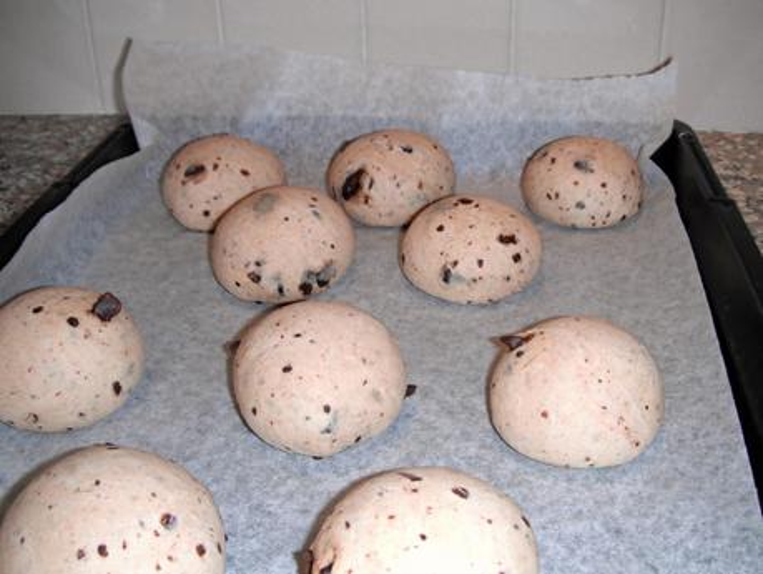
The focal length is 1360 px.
Does a 4 inches opening suffice to grasp the round dough roll @ (318, 378) across its width? Reply YES or NO. YES.
